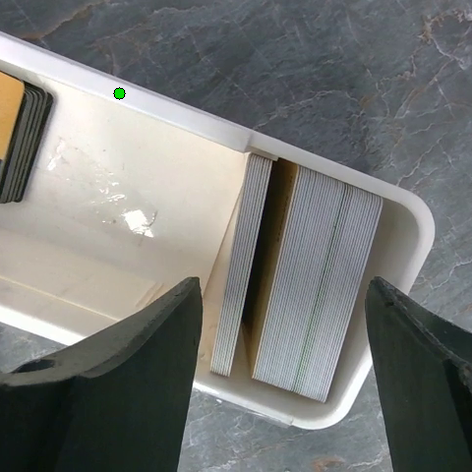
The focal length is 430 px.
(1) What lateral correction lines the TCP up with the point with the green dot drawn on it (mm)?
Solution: left: 51 mm
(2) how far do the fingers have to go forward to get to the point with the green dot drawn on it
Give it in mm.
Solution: 38 mm
